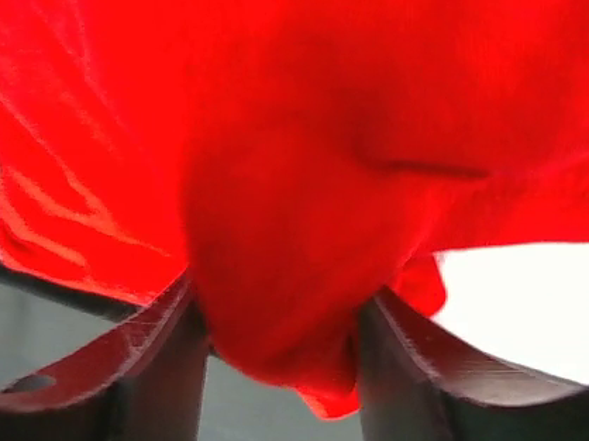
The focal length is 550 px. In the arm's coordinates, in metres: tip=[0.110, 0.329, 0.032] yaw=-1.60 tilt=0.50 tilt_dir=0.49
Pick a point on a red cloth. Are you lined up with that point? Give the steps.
Red cloth: at (298, 79)
Going straight down, the gripper lands at: (277, 278)
Error right in the image ≈ 0.009 m
Error up in the image ≈ 0.058 m
Image right, in the arm's axes = (cos(yaw), sin(yaw)) = (cos(-1.60), sin(-1.60)) = (-0.029, -1.000)
Image up, in the arm's axes = (-sin(yaw), cos(yaw)) = (1.000, -0.029)
Move = error right * image right + error up * image up = 0.009 * (-0.029, -1.000) + 0.058 * (1.000, -0.029) = (0.058, -0.011) m
Goal = tip + move = (0.110, 0.329) + (0.058, -0.011) = (0.168, 0.318) m
Distance to move = sqrt(0.058^2 + (-0.011)^2) = 0.059 m
Lined up (within 0.02 m)? 0.059 >= 0.02, so no
